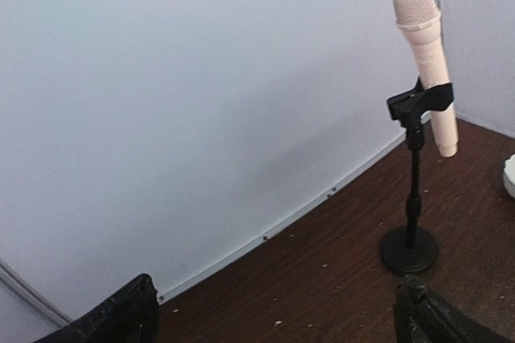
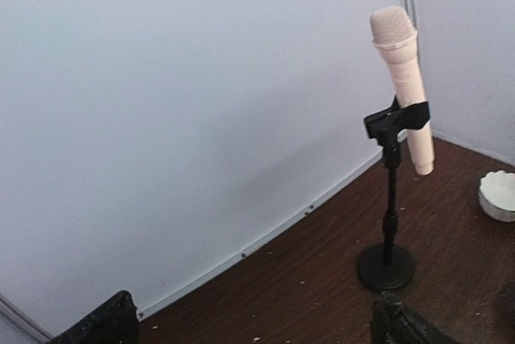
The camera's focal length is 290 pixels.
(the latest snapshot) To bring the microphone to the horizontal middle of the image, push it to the left.
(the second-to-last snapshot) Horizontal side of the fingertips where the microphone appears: right
